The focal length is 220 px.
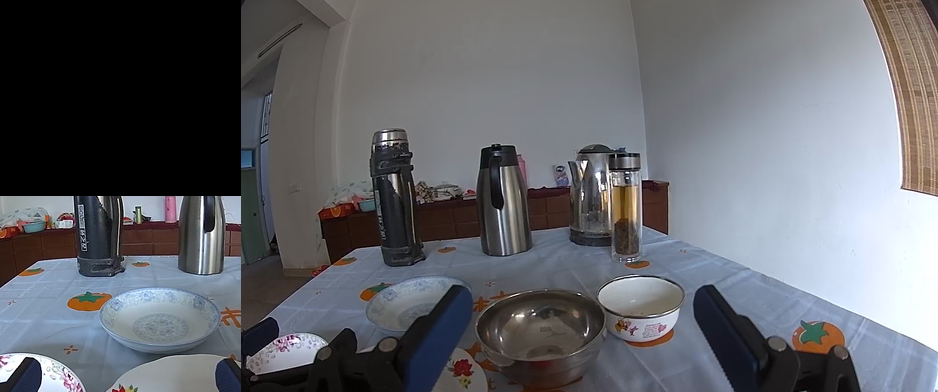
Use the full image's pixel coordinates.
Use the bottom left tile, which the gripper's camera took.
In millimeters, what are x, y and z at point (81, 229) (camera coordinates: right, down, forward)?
(-100, -164, 545)

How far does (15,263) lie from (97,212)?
225.0cm

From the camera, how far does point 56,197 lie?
2504 mm

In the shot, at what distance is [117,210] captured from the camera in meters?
0.516

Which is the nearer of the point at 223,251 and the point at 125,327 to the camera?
the point at 125,327

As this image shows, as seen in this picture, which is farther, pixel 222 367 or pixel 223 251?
pixel 223 251

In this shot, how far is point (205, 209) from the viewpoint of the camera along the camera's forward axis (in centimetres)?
45.6

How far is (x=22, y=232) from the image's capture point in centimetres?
239.4

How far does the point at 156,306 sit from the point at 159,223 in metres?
2.041

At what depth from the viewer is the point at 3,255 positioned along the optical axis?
2.402 metres

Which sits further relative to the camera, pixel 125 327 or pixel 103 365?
pixel 125 327

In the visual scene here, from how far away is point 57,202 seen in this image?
2529 millimetres

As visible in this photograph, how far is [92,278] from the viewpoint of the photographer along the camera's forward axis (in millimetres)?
569

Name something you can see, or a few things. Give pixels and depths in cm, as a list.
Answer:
- persimmon-print tablecloth [38, 308]: 42.0 cm

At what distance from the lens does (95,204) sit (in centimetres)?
51.4

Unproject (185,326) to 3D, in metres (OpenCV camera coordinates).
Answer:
(0.098, 0.049, 0.324)

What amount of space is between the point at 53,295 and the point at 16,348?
0.193 meters

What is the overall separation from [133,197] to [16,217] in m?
1.423
